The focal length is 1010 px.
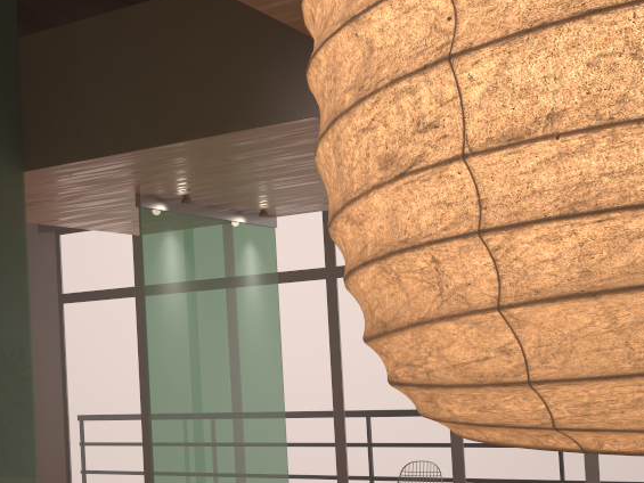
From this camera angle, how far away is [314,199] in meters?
5.52

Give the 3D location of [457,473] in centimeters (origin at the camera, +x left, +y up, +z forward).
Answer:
(-106, -181, 783)

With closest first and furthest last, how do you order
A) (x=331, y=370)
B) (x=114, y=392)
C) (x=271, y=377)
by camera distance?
1. (x=271, y=377)
2. (x=331, y=370)
3. (x=114, y=392)

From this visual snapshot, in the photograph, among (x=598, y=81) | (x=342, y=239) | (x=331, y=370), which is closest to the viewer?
(x=598, y=81)

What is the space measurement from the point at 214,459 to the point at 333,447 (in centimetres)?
318

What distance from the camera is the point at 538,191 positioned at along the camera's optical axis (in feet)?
1.06

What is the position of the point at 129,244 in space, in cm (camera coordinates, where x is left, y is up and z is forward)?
(183, -3, 950)

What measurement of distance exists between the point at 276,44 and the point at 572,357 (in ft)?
11.2

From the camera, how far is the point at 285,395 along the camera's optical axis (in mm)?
8603

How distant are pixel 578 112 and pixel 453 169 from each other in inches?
1.9

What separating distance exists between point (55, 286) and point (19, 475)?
20.1ft

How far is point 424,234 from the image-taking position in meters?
0.36

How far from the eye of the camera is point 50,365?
390 inches

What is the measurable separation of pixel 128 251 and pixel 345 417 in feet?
8.98

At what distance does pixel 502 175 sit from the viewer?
1.09 ft

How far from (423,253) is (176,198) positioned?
4.89 meters

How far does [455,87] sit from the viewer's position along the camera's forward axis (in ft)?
1.12

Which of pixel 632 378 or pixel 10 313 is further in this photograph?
pixel 10 313

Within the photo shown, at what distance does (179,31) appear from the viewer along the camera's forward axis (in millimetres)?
3879

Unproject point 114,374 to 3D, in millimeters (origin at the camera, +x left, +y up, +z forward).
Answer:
(1990, -1271, 9492)

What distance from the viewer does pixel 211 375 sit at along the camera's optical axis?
5.35 meters

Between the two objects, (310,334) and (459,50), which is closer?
(459,50)

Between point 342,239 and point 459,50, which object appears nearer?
point 459,50
